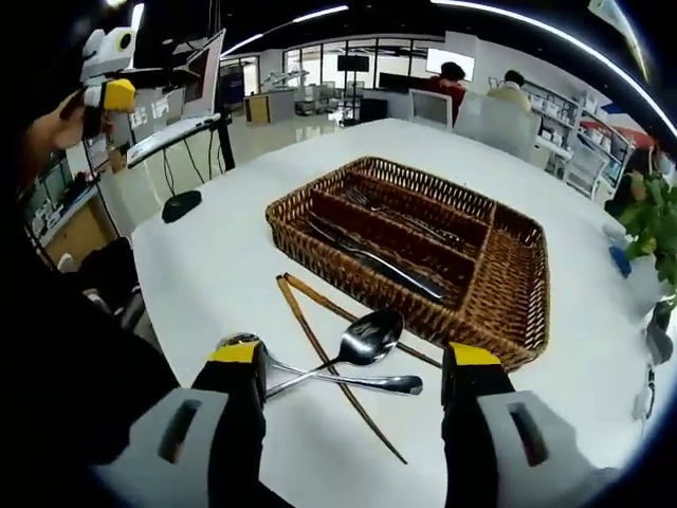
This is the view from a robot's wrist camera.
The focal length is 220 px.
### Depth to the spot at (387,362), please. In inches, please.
In camera coordinates, the spot at (387,362) has a depth of 7.6 in.

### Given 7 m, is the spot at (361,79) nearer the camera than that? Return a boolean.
True

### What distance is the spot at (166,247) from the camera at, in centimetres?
The range from the camera to the spot at (166,247) is 30.4 cm.

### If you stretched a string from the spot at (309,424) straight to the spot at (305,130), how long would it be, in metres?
From the spot at (309,424) to the spot at (305,130) it is 4.670 m.

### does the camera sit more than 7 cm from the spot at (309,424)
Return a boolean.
True

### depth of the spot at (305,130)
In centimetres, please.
From the viewpoint of this photo, the spot at (305,130) is 400.4 cm away.

